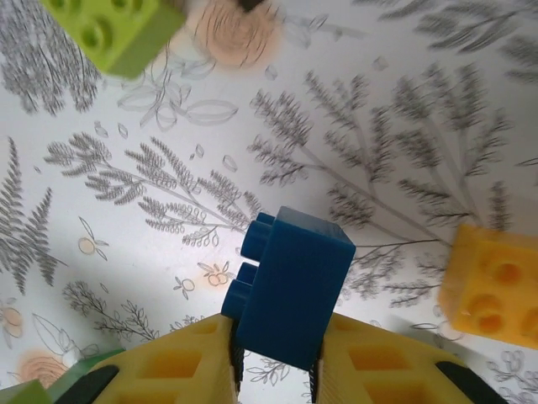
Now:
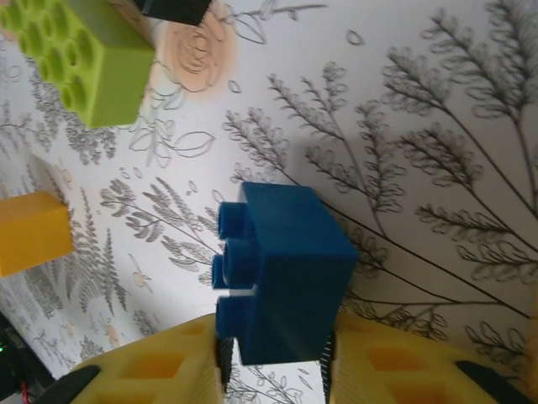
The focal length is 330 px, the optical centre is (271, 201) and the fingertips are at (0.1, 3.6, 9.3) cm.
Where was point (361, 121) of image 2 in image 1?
[373, 119]
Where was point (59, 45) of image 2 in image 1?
out of view
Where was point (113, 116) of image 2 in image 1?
[125, 66]
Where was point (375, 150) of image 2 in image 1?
[379, 140]
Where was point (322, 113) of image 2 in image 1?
[346, 107]
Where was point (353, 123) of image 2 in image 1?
[367, 119]
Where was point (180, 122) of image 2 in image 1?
[199, 89]
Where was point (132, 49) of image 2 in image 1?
[173, 11]
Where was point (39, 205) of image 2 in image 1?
out of view
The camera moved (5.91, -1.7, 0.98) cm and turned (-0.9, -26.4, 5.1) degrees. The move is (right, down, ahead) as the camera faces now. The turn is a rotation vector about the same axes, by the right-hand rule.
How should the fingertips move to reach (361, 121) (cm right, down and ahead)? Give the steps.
Same point in image 1: (373, 119)
Lens distortion: small
With the camera's turn undone = (373, 119) rotated by (0.9, 26.4, -5.1) degrees = (574, 67)
Parallax in x = 574 − 361 = 213 px
Pixels from centre = 574 − 271 = 303 px
Depth = (focal length × move right − pixels from centre × move ahead) / parallax = (330 × 5.91 − 303 × 0.98) / 213 = (1950.3 − 296.94) / 213 = 1653.36 / 213 = 7.8 cm
Right of the camera = (x − centre x) × depth / focal length = (361 − 271) × 7.8 / 330 = 2.1 cm
Down from the camera = (y − centre y) × depth / focal length = (121 − 201) × 7.8 / 330 = -1.9 cm
Offset = (right, down, depth) − fingertips = (2.1, -1.9, 7.8) − (0.1, 3.6, 9.3) = (2.0, -5.5, -1.5) cm
Is that point where the fingertips would close? no
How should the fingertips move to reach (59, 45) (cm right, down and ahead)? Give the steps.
Same point in image 1: out of view, so can't triangulate
Estimated depth ≈ 11.2 cm
Right of the camera = (x − centre x) × depth / focal length = (59 − 271) × 11.2 / 330 = -7.2 cm
Down from the camera = (y − centre y) × depth / focal length = (45 − 201) × 11.2 / 330 = -5.3 cm
Offset = (right, down, depth) − fingertips = (-7.2, -5.3, 11.2) − (0.1, 3.6, 9.3) = (-7.3, -8.9, 1.9) cm
Is that point where the fingertips would close? no
